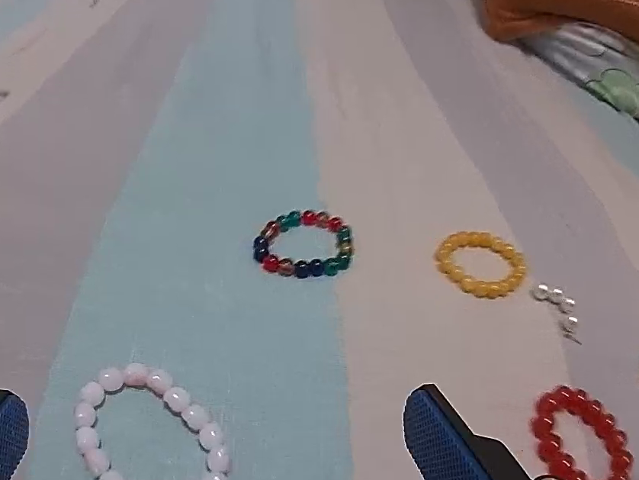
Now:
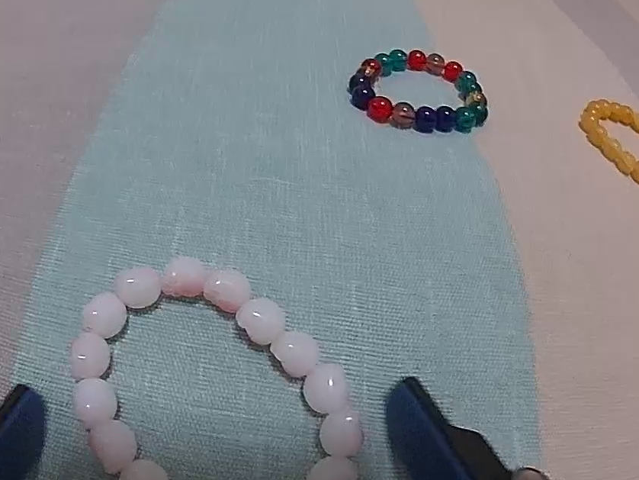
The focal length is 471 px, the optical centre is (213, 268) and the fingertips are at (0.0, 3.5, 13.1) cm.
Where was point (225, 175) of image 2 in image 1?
[163, 310]
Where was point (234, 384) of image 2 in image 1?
[162, 433]
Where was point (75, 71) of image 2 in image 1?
[68, 225]
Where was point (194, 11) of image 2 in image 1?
[151, 175]
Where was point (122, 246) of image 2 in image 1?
[101, 353]
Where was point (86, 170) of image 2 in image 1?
[80, 305]
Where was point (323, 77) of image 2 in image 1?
[236, 237]
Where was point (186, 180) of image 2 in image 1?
[140, 312]
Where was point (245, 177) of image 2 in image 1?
[175, 312]
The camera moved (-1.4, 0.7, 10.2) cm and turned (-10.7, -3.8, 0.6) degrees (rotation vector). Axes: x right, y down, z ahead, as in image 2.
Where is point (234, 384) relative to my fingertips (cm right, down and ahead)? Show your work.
Same point in image 1: (162, 433)
Lens distortion: too large to triangulate
Estimated depth ≈ 11.5 cm
Right of the camera = (x - centre x) · depth / focal length = (234 - 213) · 11.5 / 471 = 0.5 cm
Down from the camera = (y - centre y) · depth / focal length = (384 - 268) · 11.5 / 471 = 2.8 cm
Offset = (right, down, depth) - fingertips = (0.5, 2.8, 11.5) - (0.0, 3.5, 13.1) = (0.5, -0.7, -1.6) cm
If I closed now, would that point be between the fingertips? yes
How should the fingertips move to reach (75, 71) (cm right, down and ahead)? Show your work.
Same point in image 1: (68, 225)
Lens distortion: too large to triangulate
Estimated depth ≈ 19.7 cm
Right of the camera ≈ -6.4 cm
Down from the camera ≈ -9.1 cm
Offset = (right, down, depth) - fingertips = (-6.4, -9.1, 19.7) - (0.0, 3.5, 13.1) = (-6.4, -12.6, 6.6) cm
If I closed now, would that point be between the fingertips? no
